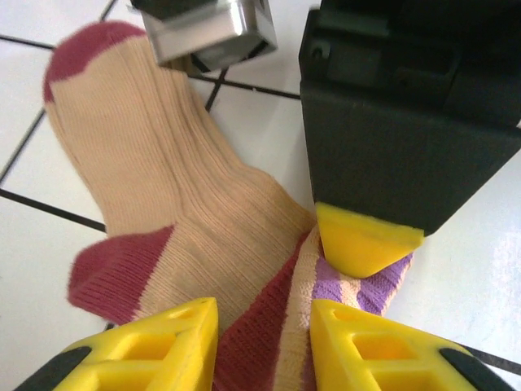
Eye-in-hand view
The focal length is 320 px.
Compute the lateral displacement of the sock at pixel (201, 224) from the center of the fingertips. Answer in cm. left by 3.0 cm
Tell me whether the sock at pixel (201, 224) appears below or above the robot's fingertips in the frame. above
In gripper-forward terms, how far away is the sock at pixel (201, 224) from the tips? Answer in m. approx. 0.067 m
